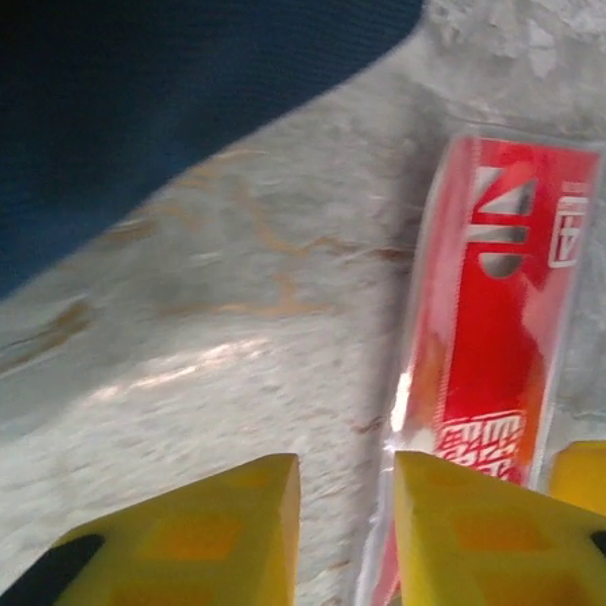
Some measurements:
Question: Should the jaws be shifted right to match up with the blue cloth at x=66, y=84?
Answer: no

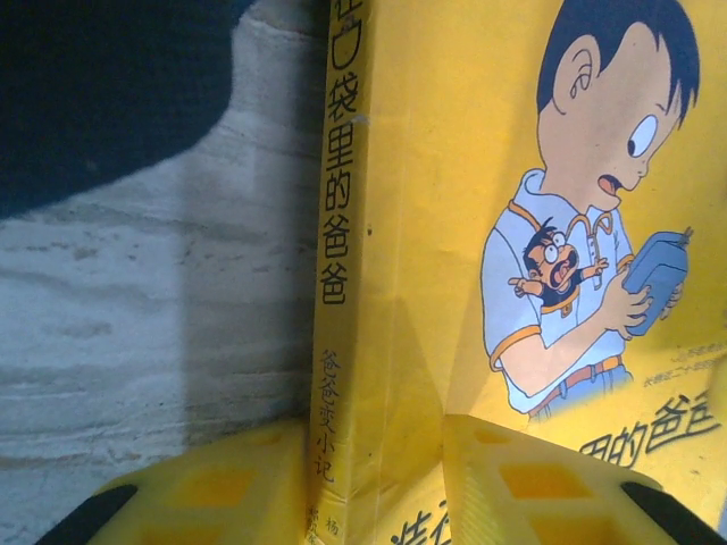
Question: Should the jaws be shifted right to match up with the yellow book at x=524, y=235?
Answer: yes

